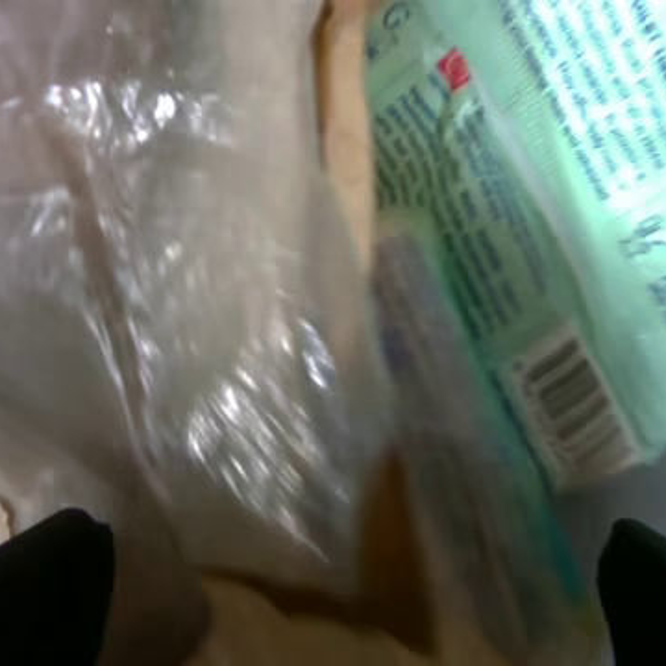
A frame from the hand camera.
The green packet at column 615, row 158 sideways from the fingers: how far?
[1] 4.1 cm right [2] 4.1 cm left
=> [1]
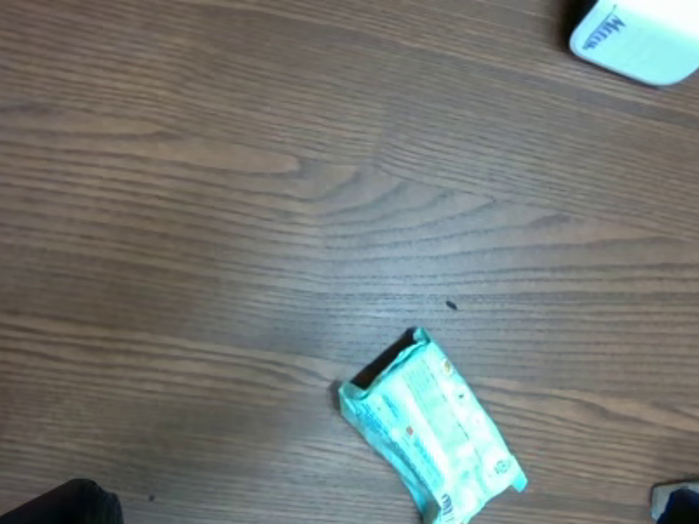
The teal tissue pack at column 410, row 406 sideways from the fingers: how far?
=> 1.5 cm right
